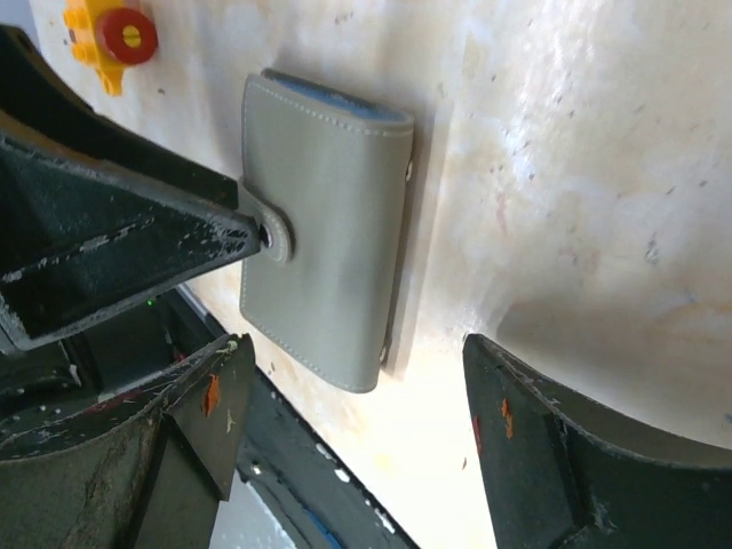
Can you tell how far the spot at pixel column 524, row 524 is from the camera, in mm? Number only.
95
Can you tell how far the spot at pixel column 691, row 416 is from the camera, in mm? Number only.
114
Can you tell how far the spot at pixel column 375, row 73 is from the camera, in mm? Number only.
153
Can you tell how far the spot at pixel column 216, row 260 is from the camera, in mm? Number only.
176
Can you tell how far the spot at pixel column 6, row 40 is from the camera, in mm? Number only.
184
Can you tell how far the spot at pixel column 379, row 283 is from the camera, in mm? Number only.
165
